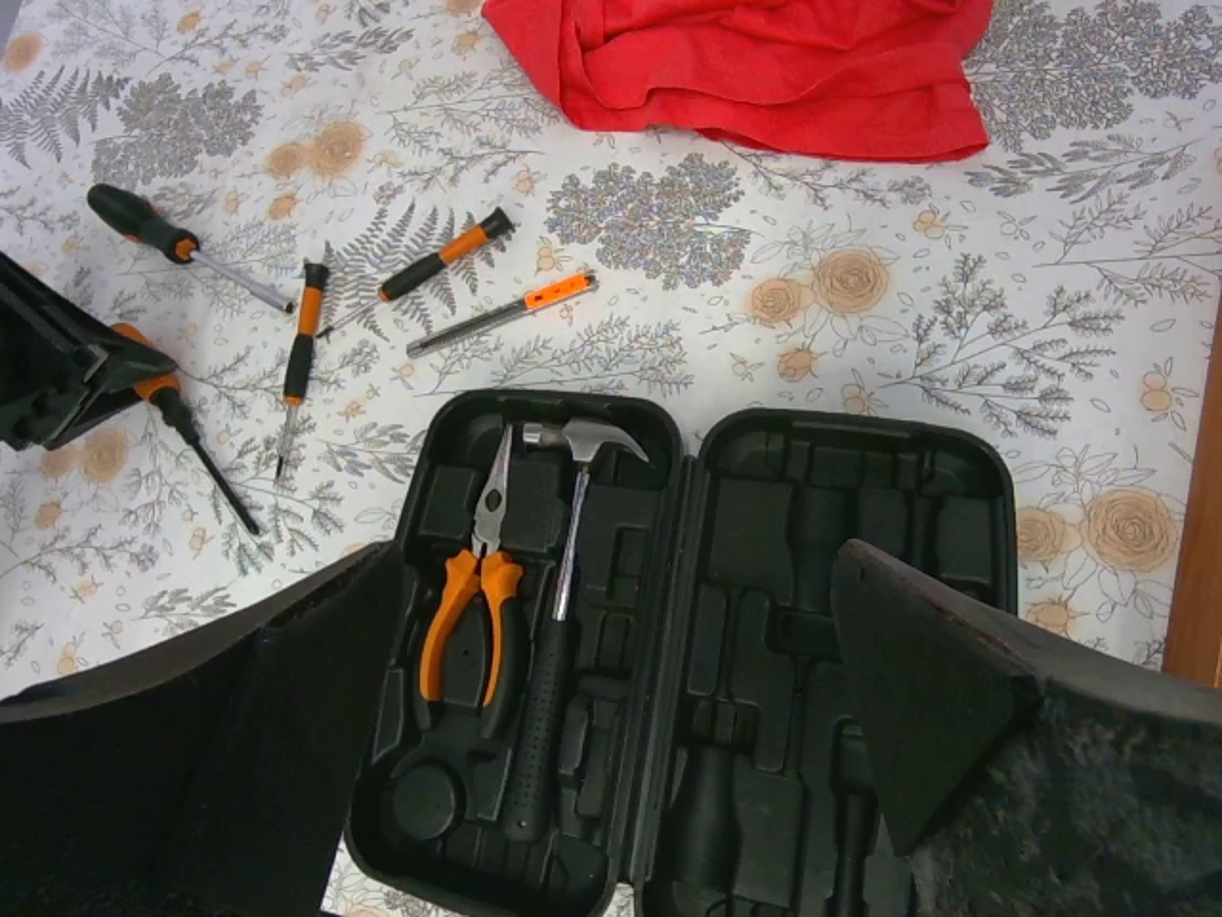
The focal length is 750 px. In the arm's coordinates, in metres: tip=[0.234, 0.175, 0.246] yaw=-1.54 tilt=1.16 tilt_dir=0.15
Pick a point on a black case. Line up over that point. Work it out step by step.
Black case: at (715, 791)
Going straight down, the gripper lands at: (736, 627)
Error right in the picture ~ -0.013 m
Error up in the picture ~ -0.074 m
Picture right, in the arm's axes = (cos(yaw), sin(yaw)) = (cos(-1.54), sin(-1.54)) = (0.031, -1.000)
Picture up, in the arm's axes = (-sin(yaw), cos(yaw)) = (1.000, 0.031)
Move = error right * picture right + error up * picture up = -0.013 * (0.031, -1.000) + (-0.074) * (1.000, 0.031) = (-0.074, 0.011) m
Target = tip + move = (0.234, 0.175) + (-0.074, 0.011) = (0.160, 0.186) m
Distance to move = sqrt((-0.074)**2 + 0.011**2) = 0.075 m
Lined up already (within 0.02 m)? 0.075 >= 0.02, so no
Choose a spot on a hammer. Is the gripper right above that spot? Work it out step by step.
Hammer: at (527, 797)
Going straight down, the gripper lands at: (736, 627)
Error right in the picture ~ -0.101 m
Error up in the picture ~ -0.079 m
Picture right, in the arm's axes = (cos(yaw), sin(yaw)) = (cos(-1.54), sin(-1.54)) = (0.031, -1.000)
Picture up, in the arm's axes = (-sin(yaw), cos(yaw)) = (1.000, 0.031)
Move = error right * picture right + error up * picture up = -0.101 * (0.031, -1.000) + (-0.079) * (1.000, 0.031) = (-0.082, 0.099) m
Target = tip + move = (0.234, 0.175) + (-0.082, 0.099) = (0.152, 0.274) m
Distance to move = sqrt((-0.082)**2 + 0.099**2) = 0.129 m
Lined up (within 0.02 m)? 0.129 >= 0.02, so no
